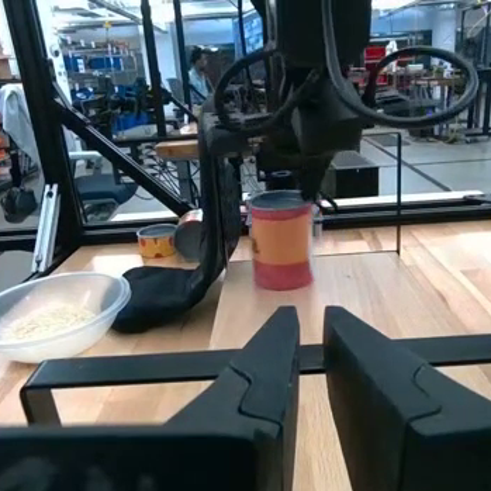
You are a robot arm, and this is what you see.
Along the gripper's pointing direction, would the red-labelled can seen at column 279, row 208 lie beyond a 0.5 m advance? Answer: no
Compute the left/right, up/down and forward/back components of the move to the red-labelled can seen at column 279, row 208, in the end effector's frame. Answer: 0.005 m to the left, 0.055 m down, 0.317 m forward
